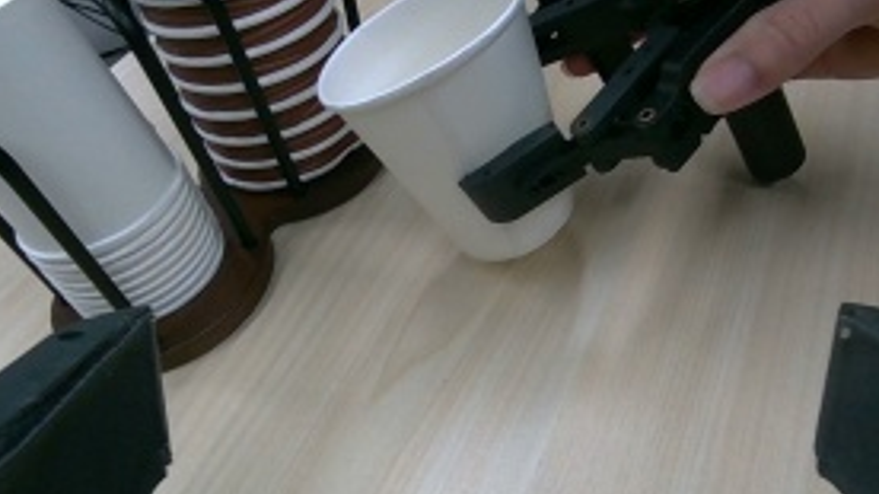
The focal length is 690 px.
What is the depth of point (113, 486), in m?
0.077
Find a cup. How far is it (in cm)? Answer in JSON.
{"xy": [447, 87], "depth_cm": 22.7}
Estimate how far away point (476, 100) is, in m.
0.232
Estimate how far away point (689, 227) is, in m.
0.299
